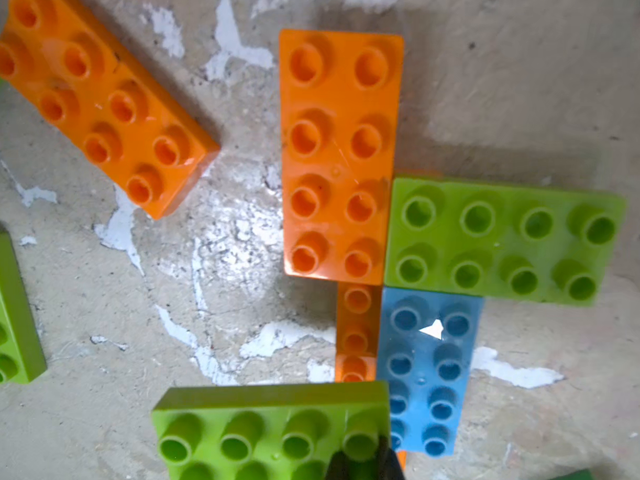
[request] If rows were numbered upward starting from the bottom edge, which of the orange brick @ [341, 157] or the lime brick @ [504, 240] would be in a lower-numbered row?
Options: the orange brick | the lime brick
[reply] the lime brick
[request] To get the lime brick @ [504, 240] sliding away from the orange brick @ [341, 157], which side of it do I hit, right or left, camera view?
Options: left | right
[reply] left
[request] Turning the camera which way, left or right, would succeed in moving the lime brick @ [504, 240] toward the centre of the frame?
Options: left | right
[reply] right
